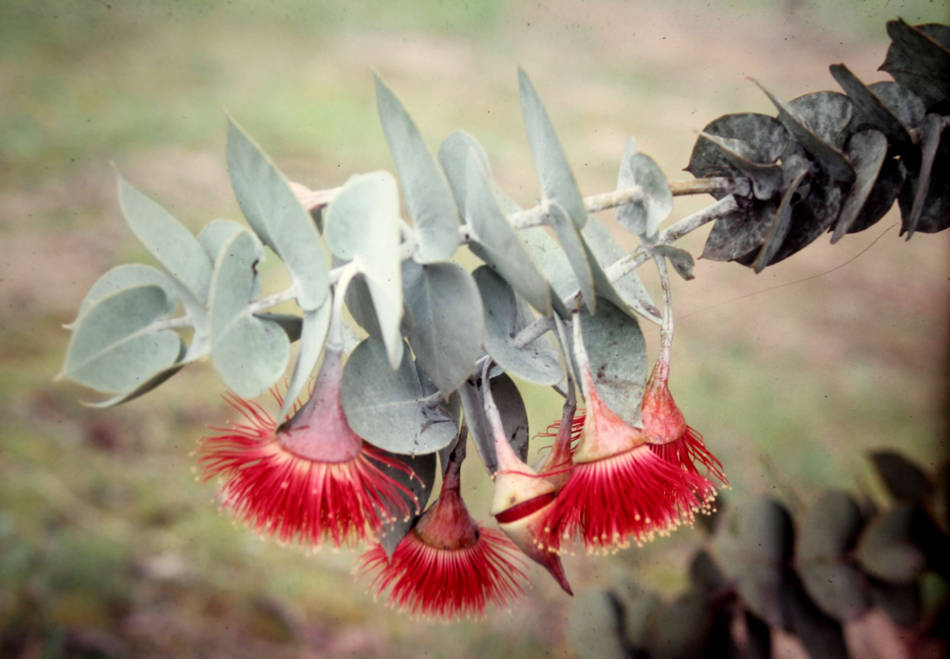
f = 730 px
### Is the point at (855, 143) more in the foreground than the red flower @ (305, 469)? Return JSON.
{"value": false}

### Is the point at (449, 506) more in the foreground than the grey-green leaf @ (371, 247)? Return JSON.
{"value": false}

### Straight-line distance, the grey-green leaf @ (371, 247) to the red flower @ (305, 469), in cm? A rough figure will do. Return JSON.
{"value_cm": 6}

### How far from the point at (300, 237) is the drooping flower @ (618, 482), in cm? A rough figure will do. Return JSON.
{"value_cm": 11}

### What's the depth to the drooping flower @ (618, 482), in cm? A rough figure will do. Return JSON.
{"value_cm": 20}

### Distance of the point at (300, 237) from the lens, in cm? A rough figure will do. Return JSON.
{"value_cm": 18}

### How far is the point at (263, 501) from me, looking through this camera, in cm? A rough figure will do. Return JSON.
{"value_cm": 20}

